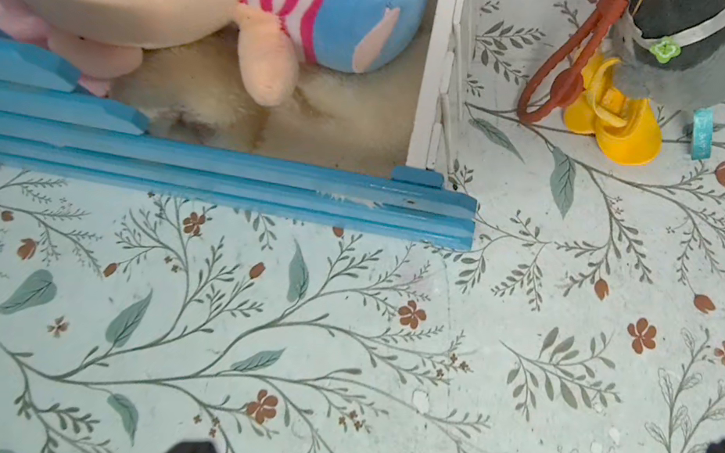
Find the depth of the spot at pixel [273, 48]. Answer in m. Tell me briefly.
The estimated depth of the spot at pixel [273, 48] from the camera is 0.224 m.
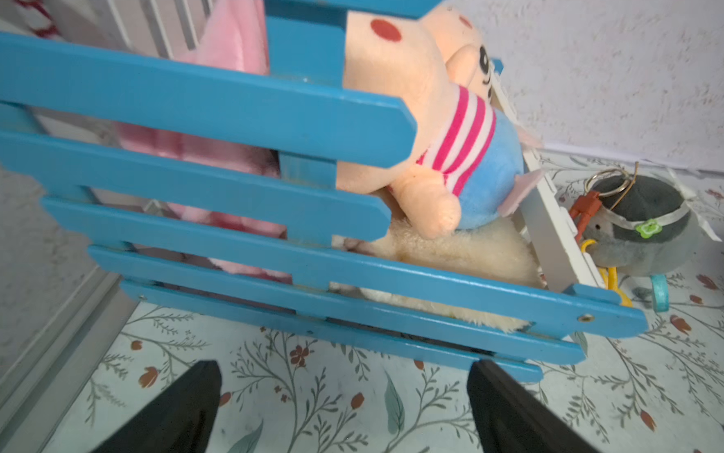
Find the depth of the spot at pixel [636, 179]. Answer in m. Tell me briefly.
The estimated depth of the spot at pixel [636, 179] from the camera is 0.225 m.
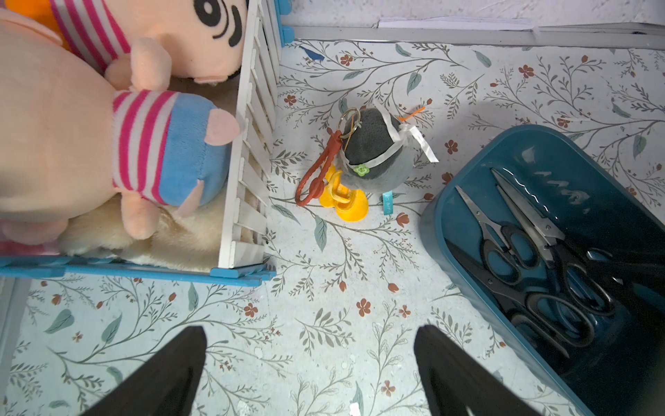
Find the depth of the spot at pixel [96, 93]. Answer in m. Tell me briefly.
The estimated depth of the spot at pixel [96, 93] from the camera is 0.152 m.
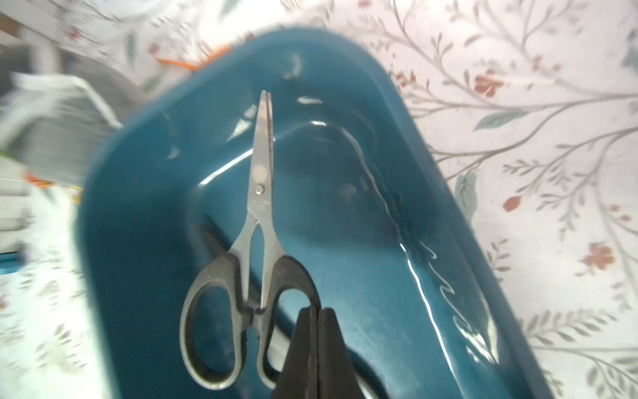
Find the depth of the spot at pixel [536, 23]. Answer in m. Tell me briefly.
The estimated depth of the spot at pixel [536, 23] from the camera is 0.134 m.
